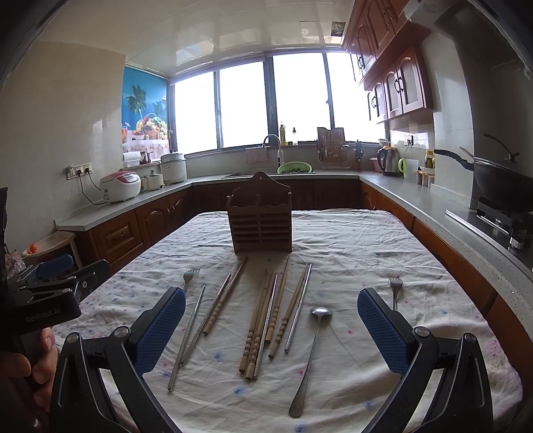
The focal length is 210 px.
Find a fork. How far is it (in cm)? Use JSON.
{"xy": [396, 283], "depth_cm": 30.6}
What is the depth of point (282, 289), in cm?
35.0
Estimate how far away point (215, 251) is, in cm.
50.5
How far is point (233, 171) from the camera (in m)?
2.198
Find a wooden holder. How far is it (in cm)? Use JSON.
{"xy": [258, 208], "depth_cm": 45.6}
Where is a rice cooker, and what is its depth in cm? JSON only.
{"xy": [173, 163], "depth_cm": 173.4}
